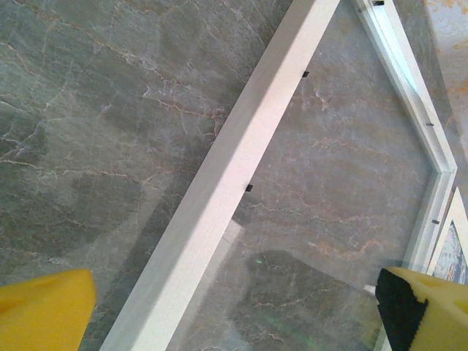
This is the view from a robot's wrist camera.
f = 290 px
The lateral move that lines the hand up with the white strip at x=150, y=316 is 40 mm to the left.
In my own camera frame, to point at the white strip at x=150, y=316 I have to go down.
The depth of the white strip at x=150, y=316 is 138 mm.
